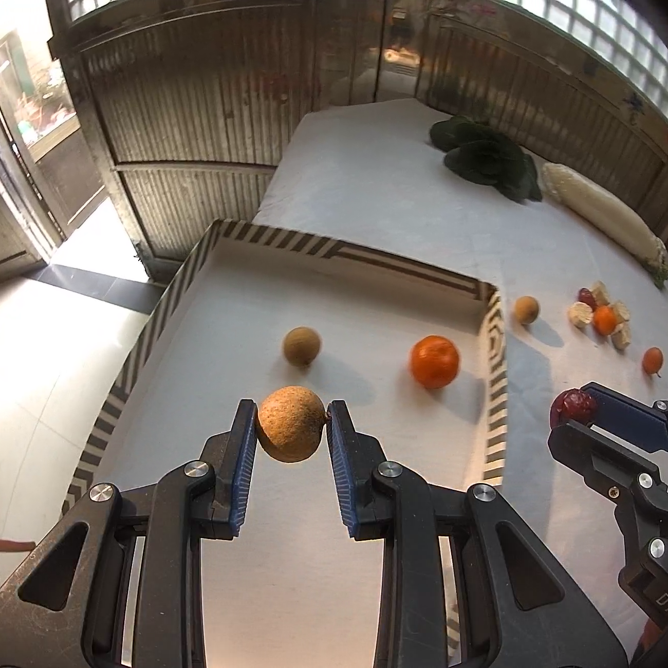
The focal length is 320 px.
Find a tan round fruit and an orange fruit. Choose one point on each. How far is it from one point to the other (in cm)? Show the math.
Tan round fruit: at (293, 413), depth: about 10.7 cm
Orange fruit: at (435, 358), depth: about 17.9 cm
Difference in the image plane: about 8.9 cm
Depth difference = 17.9 - 10.7 = 7.2 cm
Total distance = sqrt(difference in the image plane^2 + depth difference^2) = sqrt(8.9^2 + 7.2^2) = 11.4 cm
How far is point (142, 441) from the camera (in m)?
0.18
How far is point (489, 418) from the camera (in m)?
0.17
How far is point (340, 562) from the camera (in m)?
0.14
